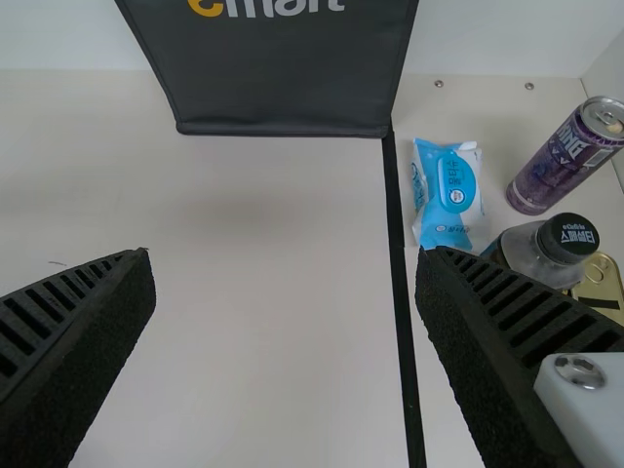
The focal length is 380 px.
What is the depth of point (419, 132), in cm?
55.0
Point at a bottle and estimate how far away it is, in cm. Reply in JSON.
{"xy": [547, 251], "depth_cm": 30.4}
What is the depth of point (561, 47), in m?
0.557
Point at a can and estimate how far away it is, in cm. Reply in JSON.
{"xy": [590, 136], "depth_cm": 35.7}
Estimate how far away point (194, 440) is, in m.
0.381
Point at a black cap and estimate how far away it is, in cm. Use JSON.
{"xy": [568, 238], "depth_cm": 29.3}
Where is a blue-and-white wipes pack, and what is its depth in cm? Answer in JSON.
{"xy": [445, 171], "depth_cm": 44.6}
